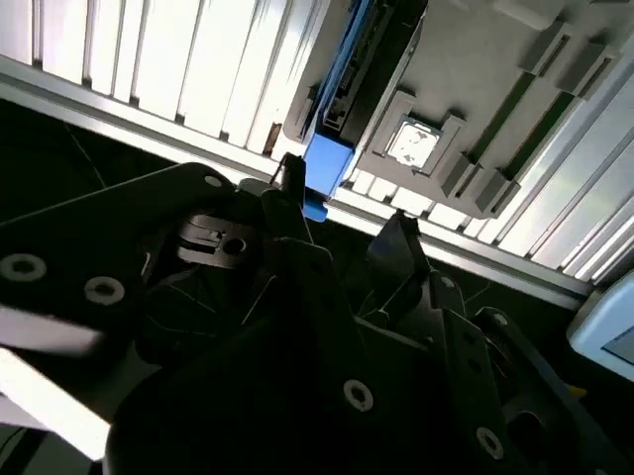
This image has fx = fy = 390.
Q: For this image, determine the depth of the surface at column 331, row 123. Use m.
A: 0.178m, roughly.
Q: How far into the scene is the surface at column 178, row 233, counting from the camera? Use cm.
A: About 9.5cm.
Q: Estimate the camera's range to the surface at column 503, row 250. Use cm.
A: About 39.2cm.
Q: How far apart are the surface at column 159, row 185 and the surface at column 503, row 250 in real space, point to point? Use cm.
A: roughly 37.5cm
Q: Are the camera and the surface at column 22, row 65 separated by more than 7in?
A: yes
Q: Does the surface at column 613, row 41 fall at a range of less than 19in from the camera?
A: yes
